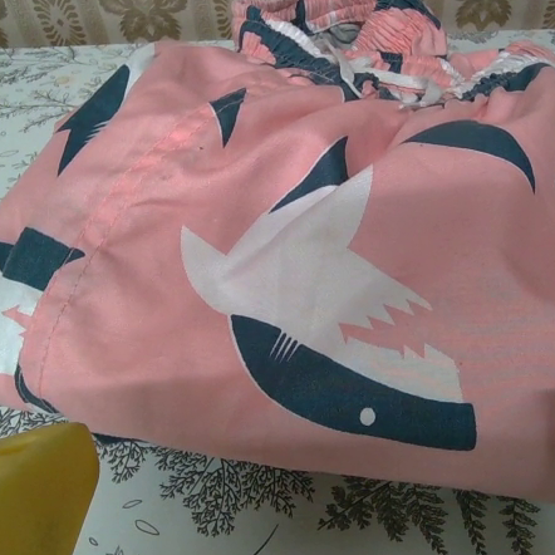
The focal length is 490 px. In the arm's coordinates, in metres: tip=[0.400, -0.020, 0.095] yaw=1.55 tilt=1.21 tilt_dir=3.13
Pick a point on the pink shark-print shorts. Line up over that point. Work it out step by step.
Pink shark-print shorts: at (343, 245)
Going straight down, the gripper lands at: (341, 551)
Gap right in the picture ~ 0.002 m
Gap up in the picture ~ 0.056 m
Picture right, in the arm's axes = (cos(yaw), sin(yaw)) = (cos(1.55), sin(1.55)) = (0.021, 1.000)
Picture up, in the arm's axes = (-sin(yaw), cos(yaw)) = (-1.000, 0.021)
Move = gap right * picture right + gap up * picture up = 0.002 * (0.021, 1.000) + 0.056 * (-1.000, 0.021) = (-0.056, 0.003) m
Target = tip + move = (0.400, -0.020) + (-0.056, 0.003) = (0.344, -0.017) m
Length of the move = sqrt((-0.056)**2 + 0.003**2) = 0.056 m
Lined up already (within 0.02 m)? 0.056 >= 0.02, so no
